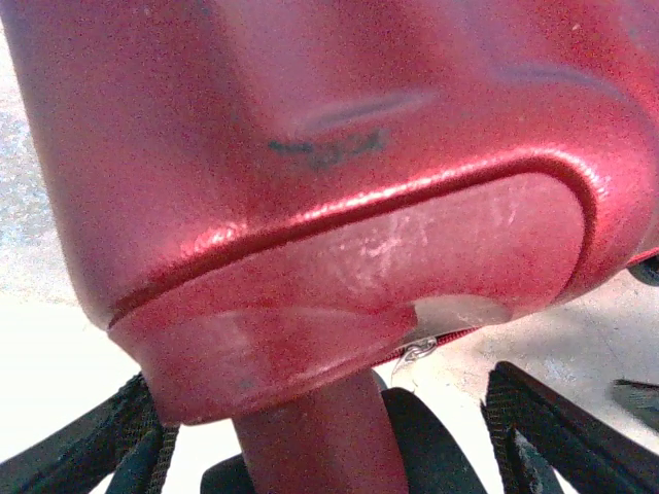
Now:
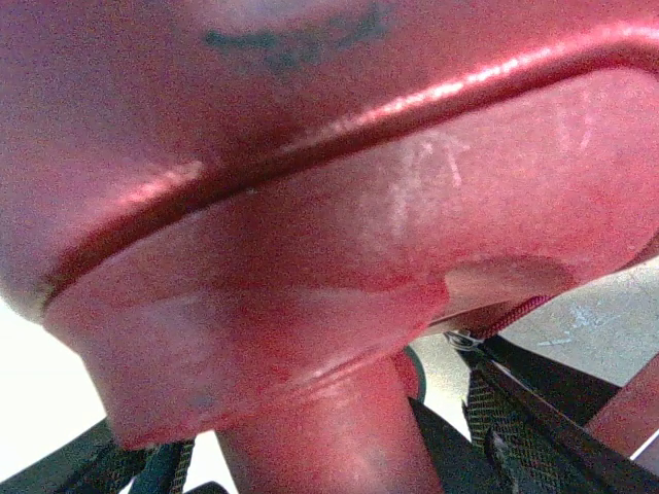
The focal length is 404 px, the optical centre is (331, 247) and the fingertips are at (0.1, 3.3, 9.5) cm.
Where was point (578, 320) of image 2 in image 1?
[550, 373]
